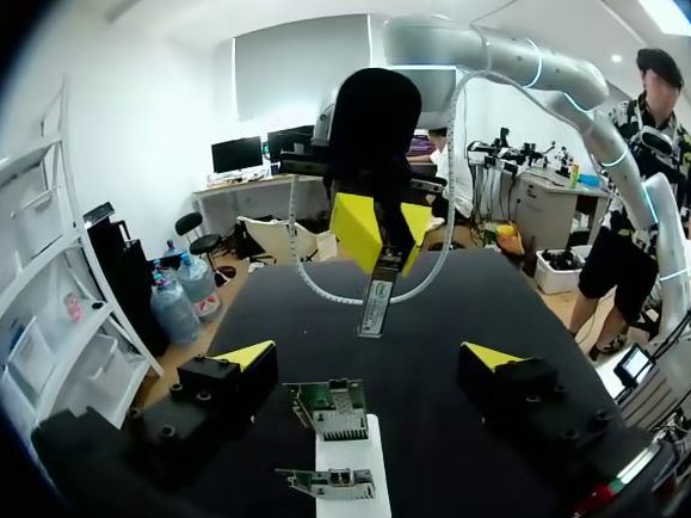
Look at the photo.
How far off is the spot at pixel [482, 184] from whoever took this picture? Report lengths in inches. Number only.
87.1
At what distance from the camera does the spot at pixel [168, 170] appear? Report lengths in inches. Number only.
71.8
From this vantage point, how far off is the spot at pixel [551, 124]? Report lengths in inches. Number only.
77.8
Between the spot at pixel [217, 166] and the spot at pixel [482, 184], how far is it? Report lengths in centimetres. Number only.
287.8
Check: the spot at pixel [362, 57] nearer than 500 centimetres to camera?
Yes
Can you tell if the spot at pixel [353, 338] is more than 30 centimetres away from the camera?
Yes
